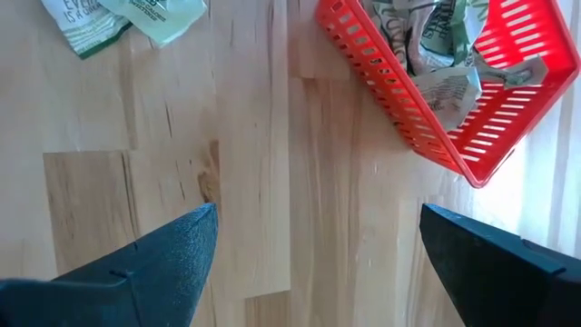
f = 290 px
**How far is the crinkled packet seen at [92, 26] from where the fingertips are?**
14.6 cm

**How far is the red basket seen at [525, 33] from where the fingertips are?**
19.5 cm

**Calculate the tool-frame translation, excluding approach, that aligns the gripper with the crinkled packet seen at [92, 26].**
11.2 cm to the left, then 6.9 cm up

